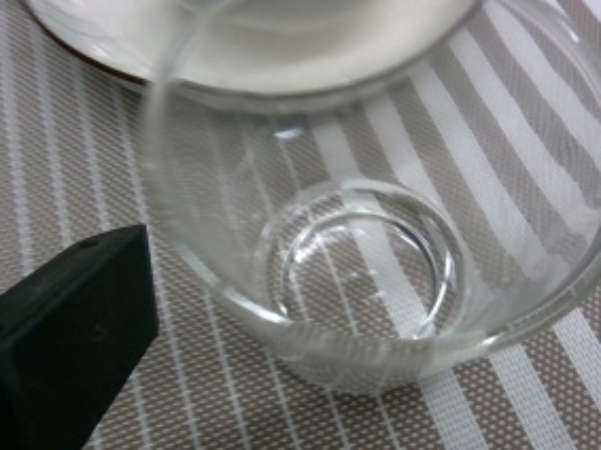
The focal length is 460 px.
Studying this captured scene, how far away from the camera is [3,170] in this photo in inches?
6.73

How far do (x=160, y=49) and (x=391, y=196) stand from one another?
10.5cm

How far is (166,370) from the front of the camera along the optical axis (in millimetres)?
137

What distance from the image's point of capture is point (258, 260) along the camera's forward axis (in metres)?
0.149

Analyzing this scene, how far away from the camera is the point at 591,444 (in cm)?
12.0

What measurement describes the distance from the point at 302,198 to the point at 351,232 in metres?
0.021

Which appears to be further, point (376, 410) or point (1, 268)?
point (1, 268)

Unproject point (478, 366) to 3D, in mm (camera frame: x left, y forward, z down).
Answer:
(-53, 131, 42)

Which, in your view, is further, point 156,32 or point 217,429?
point 156,32

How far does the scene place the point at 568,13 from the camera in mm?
191

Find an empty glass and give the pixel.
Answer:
[387, 187]

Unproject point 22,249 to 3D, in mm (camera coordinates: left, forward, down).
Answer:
(90, 157, 8)

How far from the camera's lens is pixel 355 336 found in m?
0.137

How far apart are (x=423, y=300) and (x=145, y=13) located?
0.504ft

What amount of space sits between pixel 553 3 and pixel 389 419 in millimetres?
187

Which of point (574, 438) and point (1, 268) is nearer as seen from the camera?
point (574, 438)

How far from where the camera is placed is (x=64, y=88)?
18.6cm

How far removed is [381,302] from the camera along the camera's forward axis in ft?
0.463
